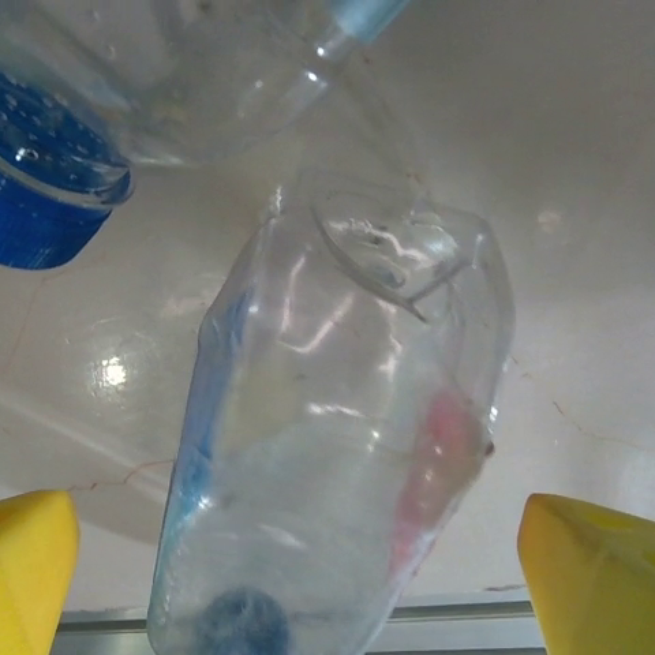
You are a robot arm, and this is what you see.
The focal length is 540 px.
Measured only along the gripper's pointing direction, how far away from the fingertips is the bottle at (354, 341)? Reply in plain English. 4.3 cm ahead.
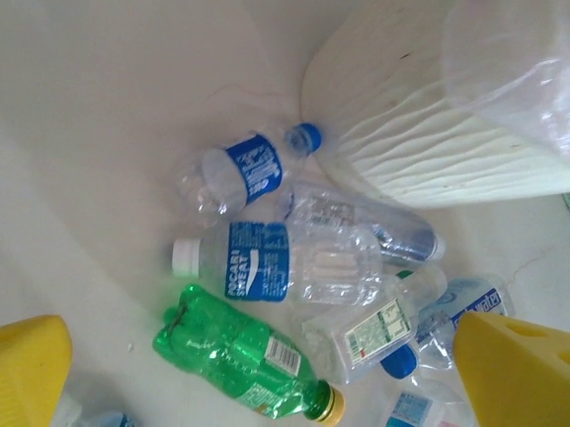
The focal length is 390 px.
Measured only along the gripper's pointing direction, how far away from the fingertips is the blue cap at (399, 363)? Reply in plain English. 17.9 cm ahead.
